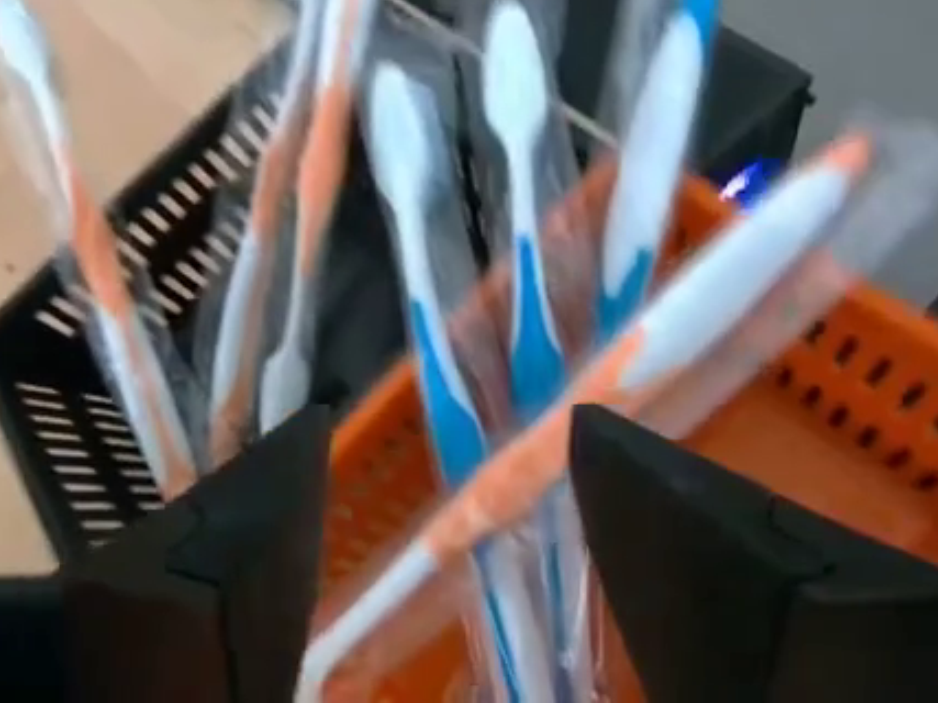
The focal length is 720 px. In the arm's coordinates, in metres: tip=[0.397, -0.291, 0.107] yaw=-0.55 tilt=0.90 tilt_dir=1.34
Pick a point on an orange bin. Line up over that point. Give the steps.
Orange bin: pixel (895, 427)
Where the gripper would land: (503, 488)
Gap right in the picture: about 0.078 m
Gap up in the picture: about 0.015 m
Picture right, in the arm's axes = (cos(yaw), sin(yaw)) = (cos(-0.55), sin(-0.55)) = (0.853, -0.523)
Picture up, in the arm's axes = (-sin(yaw), cos(yaw)) = (0.523, 0.853)
Move = gap right * picture right + gap up * picture up = 0.078 * (0.853, -0.523) + 0.015 * (0.523, 0.853) = (0.074, -0.028) m
Target = tip + move = (0.397, -0.291) + (0.074, -0.028) = (0.471, -0.319) m
Length of the move = sqrt(0.074^2 + (-0.028)^2) = 0.079 m
Already lined up (within 0.02 m)? 0.079 >= 0.02, so no
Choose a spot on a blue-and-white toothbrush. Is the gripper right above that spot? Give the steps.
Blue-and-white toothbrush: pixel (666, 106)
Where the gripper would land: (503, 488)
Gap right in the picture: about 0.044 m
Gap up in the picture: about 0.074 m
Picture right, in the arm's axes = (cos(yaw), sin(yaw)) = (cos(-0.55), sin(-0.55)) = (0.853, -0.523)
Picture up, in the arm's axes = (-sin(yaw), cos(yaw)) = (0.523, 0.853)
Move = gap right * picture right + gap up * picture up = 0.044 * (0.853, -0.523) + 0.074 * (0.523, 0.853) = (0.076, 0.040) m
Target = tip + move = (0.397, -0.291) + (0.076, 0.040) = (0.473, -0.251) m
Length of the move = sqrt(0.076^2 + 0.040^2) = 0.086 m
Lined up (within 0.02 m)? 0.086 >= 0.02, so no
